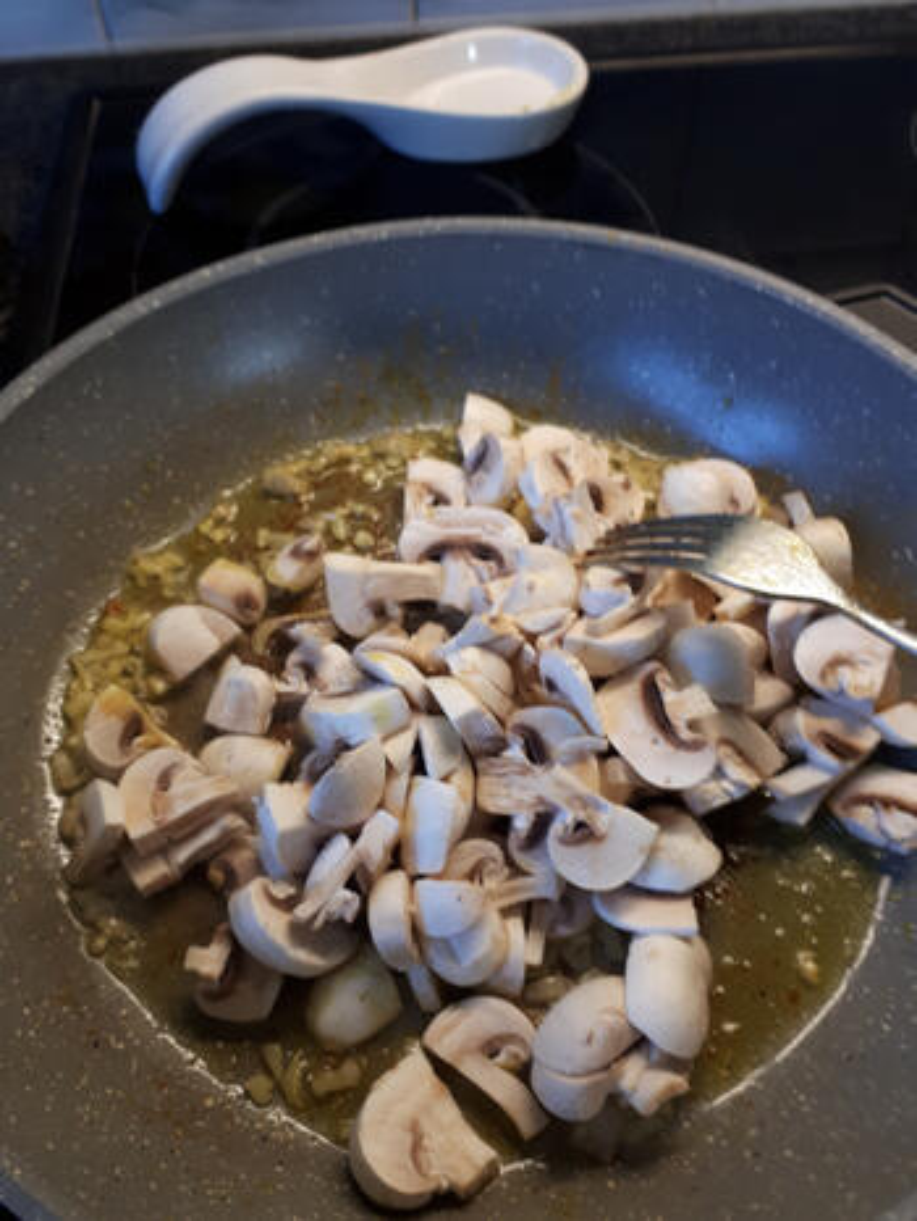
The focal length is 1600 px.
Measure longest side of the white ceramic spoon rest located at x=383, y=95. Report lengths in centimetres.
18.7
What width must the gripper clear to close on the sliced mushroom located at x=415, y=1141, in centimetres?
3.3
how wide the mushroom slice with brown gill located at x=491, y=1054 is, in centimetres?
2.4
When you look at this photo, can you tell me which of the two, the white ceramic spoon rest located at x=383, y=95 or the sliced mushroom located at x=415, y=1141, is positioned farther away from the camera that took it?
white ceramic spoon rest
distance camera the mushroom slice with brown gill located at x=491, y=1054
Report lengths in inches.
18.1
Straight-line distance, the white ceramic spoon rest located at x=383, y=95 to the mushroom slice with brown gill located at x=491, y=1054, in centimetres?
41.1
